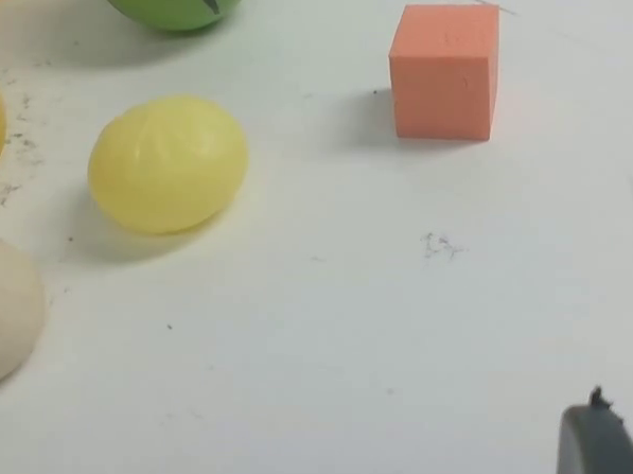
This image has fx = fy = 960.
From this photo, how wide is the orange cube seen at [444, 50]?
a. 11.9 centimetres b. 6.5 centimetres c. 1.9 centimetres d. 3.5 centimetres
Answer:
d.
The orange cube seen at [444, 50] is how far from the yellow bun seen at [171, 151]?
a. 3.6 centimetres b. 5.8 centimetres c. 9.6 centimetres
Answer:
c.
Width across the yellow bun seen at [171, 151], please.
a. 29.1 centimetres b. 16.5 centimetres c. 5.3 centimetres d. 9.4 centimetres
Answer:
c.
